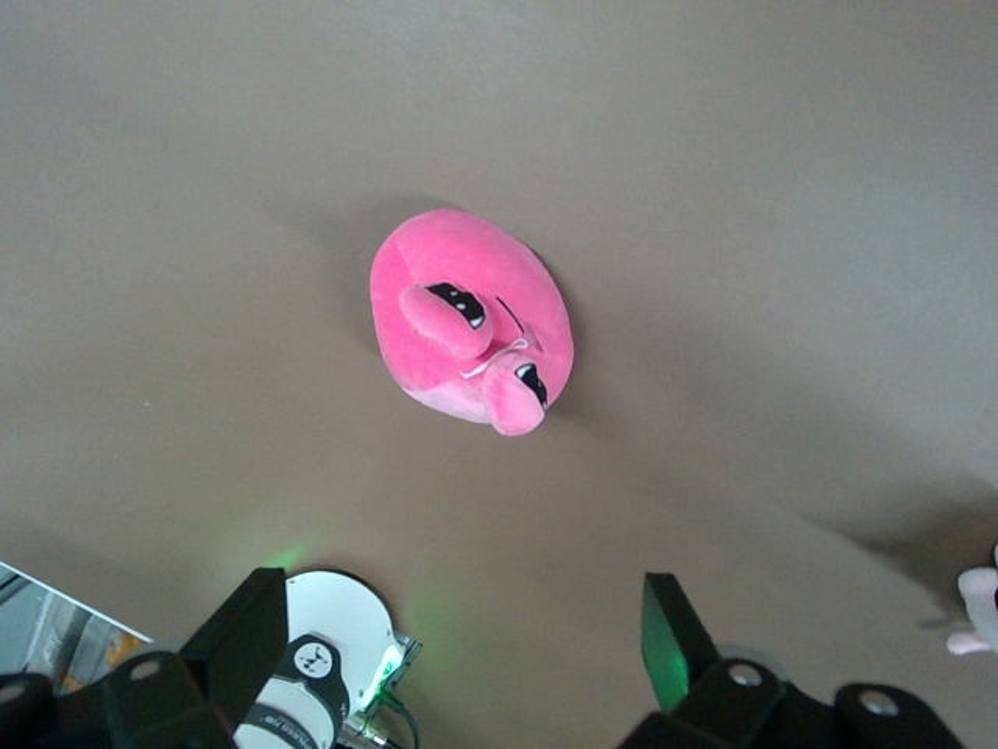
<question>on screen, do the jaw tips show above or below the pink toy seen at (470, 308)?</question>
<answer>below</answer>
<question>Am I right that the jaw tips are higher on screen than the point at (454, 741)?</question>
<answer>yes</answer>
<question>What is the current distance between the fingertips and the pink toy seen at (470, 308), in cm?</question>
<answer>24.6 centimeters</answer>
